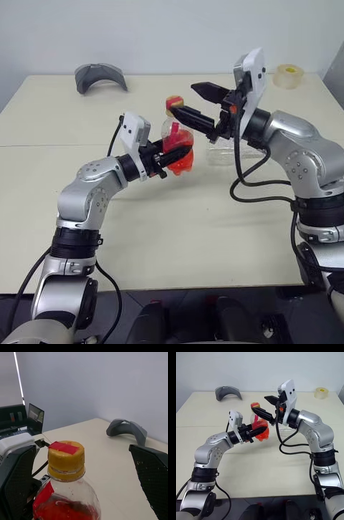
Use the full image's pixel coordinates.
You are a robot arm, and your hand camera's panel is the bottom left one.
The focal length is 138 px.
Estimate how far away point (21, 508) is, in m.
0.074
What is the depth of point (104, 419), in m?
0.847
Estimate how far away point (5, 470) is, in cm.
6.5
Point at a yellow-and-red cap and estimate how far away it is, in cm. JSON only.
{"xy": [65, 457], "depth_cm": 9.0}
